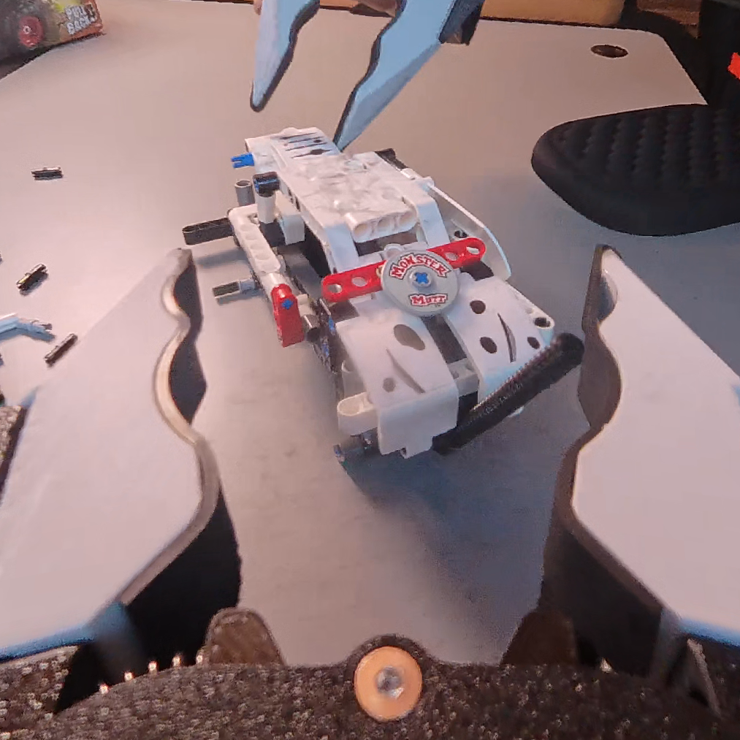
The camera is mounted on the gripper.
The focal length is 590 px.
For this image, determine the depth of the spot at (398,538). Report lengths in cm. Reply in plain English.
About 20.7 cm.
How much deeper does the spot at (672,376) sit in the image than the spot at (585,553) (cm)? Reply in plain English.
That's about 2.0 cm.
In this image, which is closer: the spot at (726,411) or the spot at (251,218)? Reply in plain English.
The nearer one is the spot at (726,411).
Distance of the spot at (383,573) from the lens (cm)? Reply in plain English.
Close to 20.0 cm.
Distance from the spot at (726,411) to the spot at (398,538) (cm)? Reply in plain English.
Best guess: 13.9 cm.
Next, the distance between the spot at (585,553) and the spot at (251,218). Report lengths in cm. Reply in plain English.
~20.9 cm
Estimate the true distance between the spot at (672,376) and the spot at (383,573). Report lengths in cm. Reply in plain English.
I get 13.3 cm.
